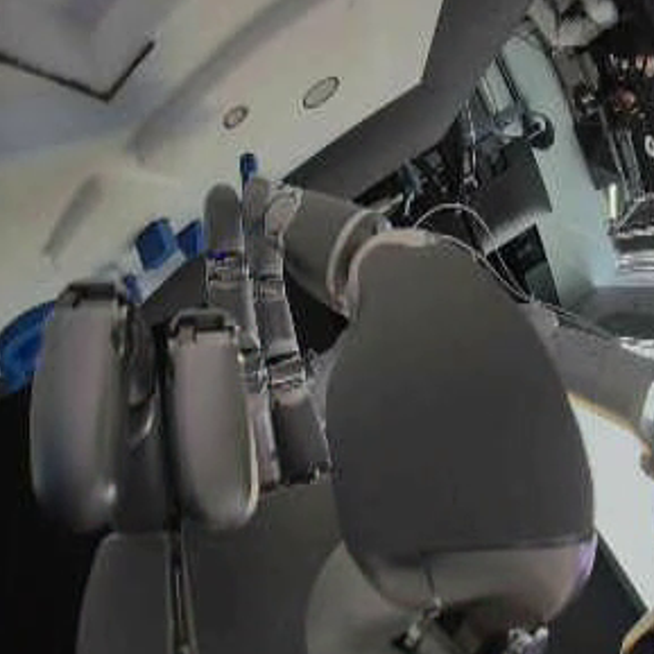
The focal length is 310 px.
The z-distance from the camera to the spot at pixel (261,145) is 166 millimeters.
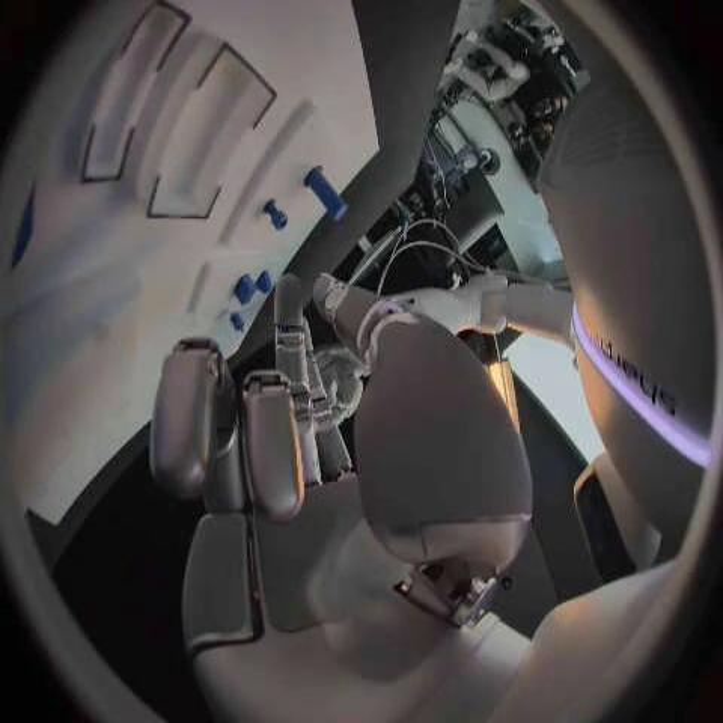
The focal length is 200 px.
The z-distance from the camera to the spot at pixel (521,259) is 2096 millimeters.
